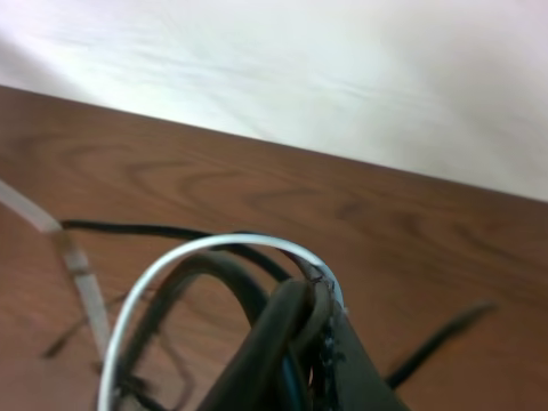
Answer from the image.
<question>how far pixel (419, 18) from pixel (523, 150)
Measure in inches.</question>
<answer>9.1 in.</answer>
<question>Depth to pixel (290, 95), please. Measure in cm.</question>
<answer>48.4 cm.</answer>
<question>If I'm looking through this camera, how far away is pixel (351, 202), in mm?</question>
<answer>539 mm.</answer>
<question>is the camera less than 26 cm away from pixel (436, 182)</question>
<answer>No.</answer>
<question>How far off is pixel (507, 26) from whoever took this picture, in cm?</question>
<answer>31.1 cm.</answer>
